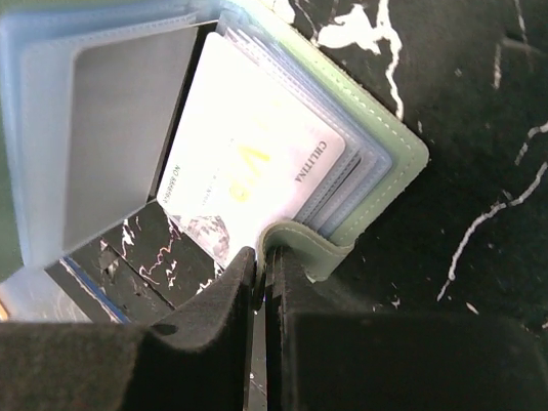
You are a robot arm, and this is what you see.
The distance between the lens and the surface at 361,276 is 14 centimeters.
Looking through the camera, the surface at 338,85 is about 12 centimeters away.
The depth of the surface at 28,297 is 49 centimeters.
The distance from the camera to the surface at 44,50 is 9 centimeters.
